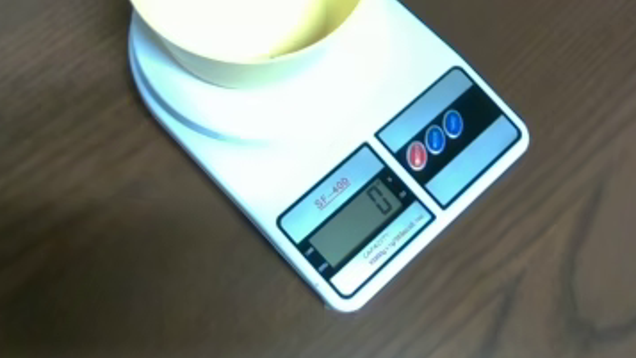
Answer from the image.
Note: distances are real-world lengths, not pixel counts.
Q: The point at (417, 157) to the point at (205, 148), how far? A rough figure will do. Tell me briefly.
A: Roughly 114 millimeters in a straight line.
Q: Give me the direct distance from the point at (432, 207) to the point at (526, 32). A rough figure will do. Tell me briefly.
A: Best guess: 144 millimeters.
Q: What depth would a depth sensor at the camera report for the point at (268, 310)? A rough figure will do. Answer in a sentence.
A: That's 298 millimeters.
